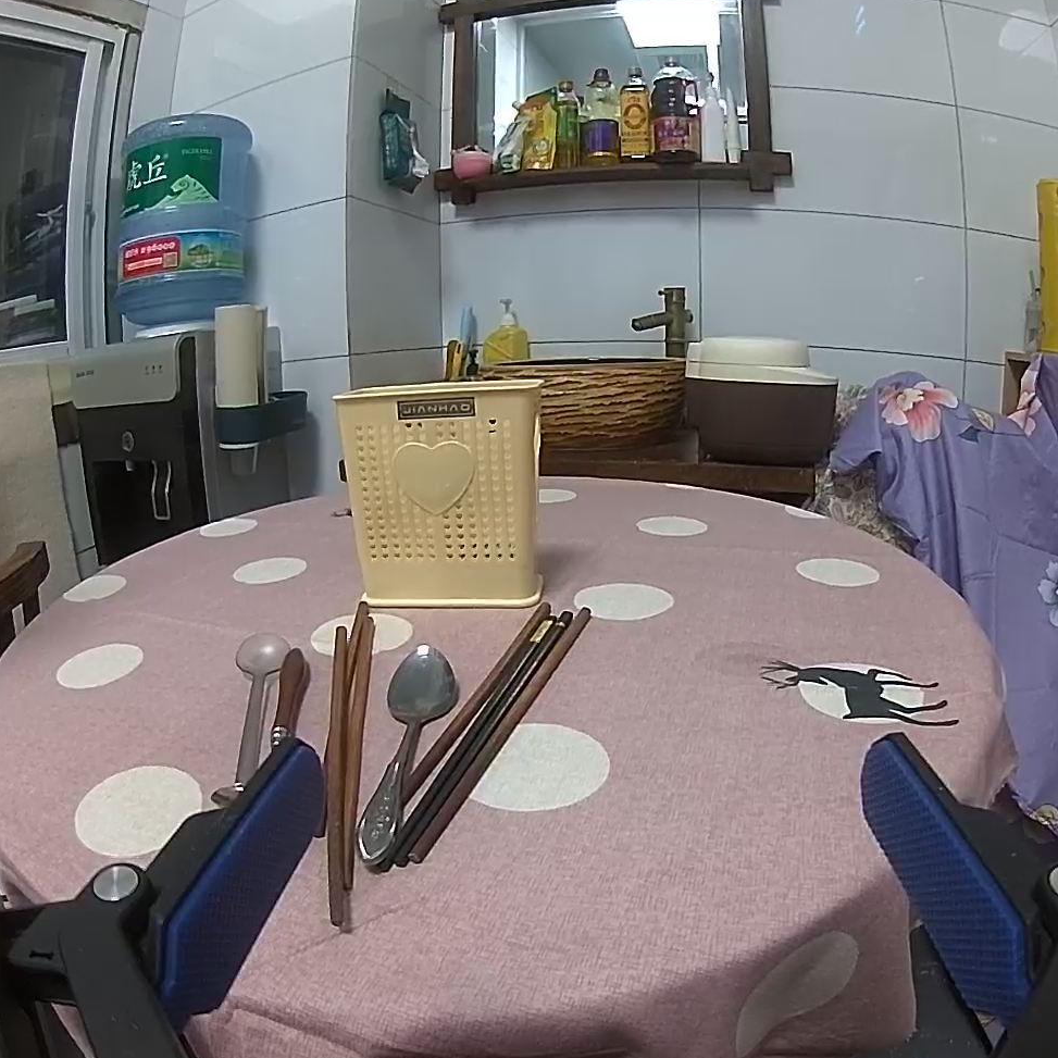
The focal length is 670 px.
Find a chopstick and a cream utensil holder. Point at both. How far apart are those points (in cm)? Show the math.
Chopstick: at (562, 639), depth ≈ 40.9 cm
Cream utensil holder: at (440, 463), depth ≈ 43.9 cm
Offset across the image ≈ 14.0 cm
Depth offset = 43.9 - 40.9 = 3.0 cm
Total distance = sqrt(offset across the image^2 + depth offset^2) = sqrt(14.0^2 + 3.0^2) = 14.3 cm
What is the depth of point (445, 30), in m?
1.227
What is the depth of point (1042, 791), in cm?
65.8
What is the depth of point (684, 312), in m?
1.284
